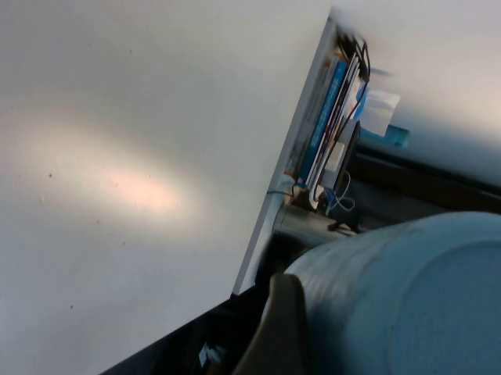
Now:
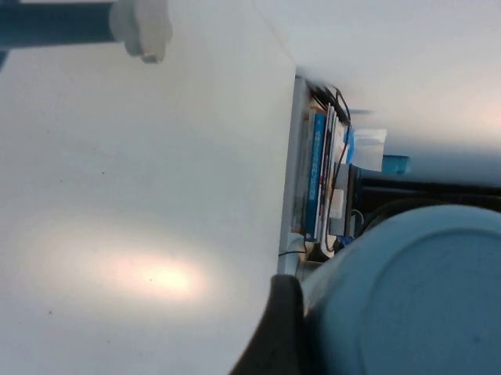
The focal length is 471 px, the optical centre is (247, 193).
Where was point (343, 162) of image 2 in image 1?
[351, 118]
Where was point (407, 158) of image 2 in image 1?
[407, 133]
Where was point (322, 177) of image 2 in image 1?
[329, 126]
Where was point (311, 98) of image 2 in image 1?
[336, 46]
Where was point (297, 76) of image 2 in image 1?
[330, 18]
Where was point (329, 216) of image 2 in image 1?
[325, 167]
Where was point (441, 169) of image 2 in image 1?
[436, 151]
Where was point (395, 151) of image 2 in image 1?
[398, 122]
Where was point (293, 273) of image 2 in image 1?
[275, 214]
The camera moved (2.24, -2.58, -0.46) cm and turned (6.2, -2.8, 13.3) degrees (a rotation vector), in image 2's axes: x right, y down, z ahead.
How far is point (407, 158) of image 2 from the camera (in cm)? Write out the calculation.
In image 1: (407, 133)
Lens distortion: small
Corrected for the turn = (407, 133) rotated by (-6.2, 2.8, -13.3) degrees = (418, 145)
Parallax in y = 145 - 158 = -13 px
Pixels from centre = 145 - 193 = -48 px
Depth = (focal length * move down - pixels from centre * move ahead) / parallax = (471 * (-2.58) - (-48) * (-0.46)) / (-13) = (-1215.18 - 22.08) / (-13) = -1237.26 / (-13) = 95.2 cm
